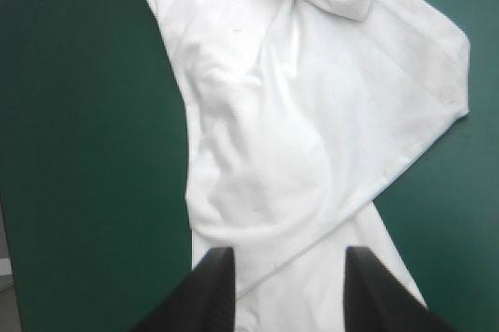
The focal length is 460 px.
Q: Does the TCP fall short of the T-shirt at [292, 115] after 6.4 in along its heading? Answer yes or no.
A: Yes.
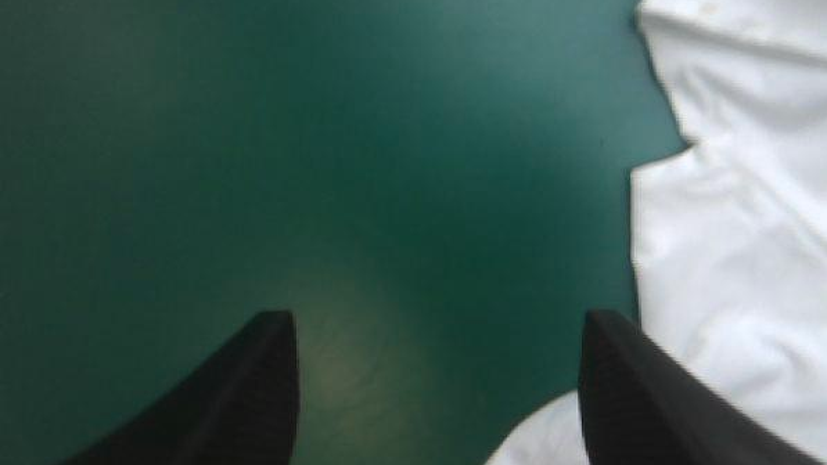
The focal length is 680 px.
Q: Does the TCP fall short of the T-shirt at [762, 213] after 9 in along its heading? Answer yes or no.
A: No.
